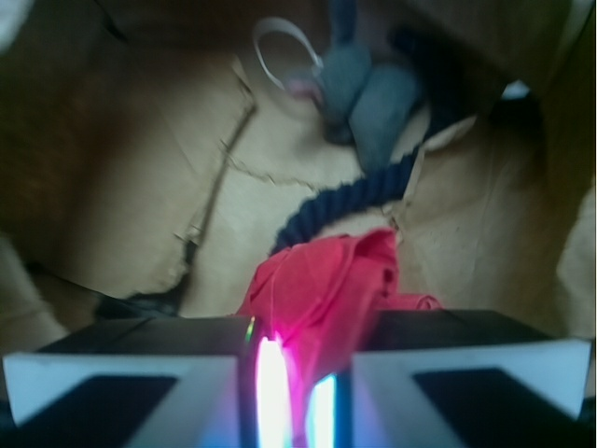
* **nearer item, the surface at x=315, y=151 vs the grey mouse seen at x=368, y=89:** The grey mouse seen at x=368, y=89.
* **nearer item, the surface at x=34, y=293 vs the surface at x=61, y=199:** The surface at x=34, y=293.
* **nearer item, the surface at x=579, y=95 vs the surface at x=548, y=151:** The surface at x=579, y=95.
* **nearer item, the surface at x=222, y=130 vs the surface at x=478, y=49:** The surface at x=478, y=49.
